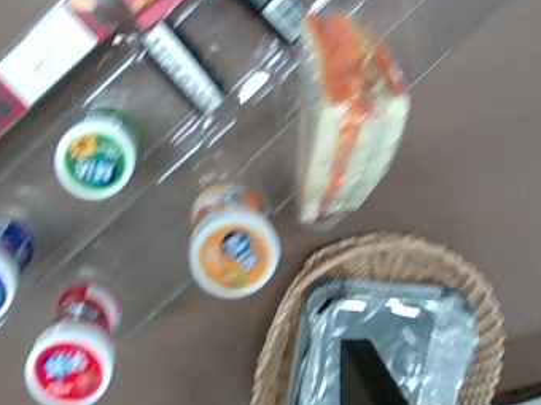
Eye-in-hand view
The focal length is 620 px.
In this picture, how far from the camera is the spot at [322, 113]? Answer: The depth is 35.2 centimeters.
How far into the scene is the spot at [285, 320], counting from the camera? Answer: Somewhere near 60.9 centimeters.
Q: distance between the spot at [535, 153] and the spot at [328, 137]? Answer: I'd say 36.3 centimeters.
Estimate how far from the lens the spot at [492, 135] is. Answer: Roughly 63.3 centimeters.
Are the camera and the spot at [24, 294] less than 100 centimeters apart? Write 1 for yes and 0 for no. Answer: 1
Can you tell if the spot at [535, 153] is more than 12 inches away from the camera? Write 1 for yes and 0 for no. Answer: 1
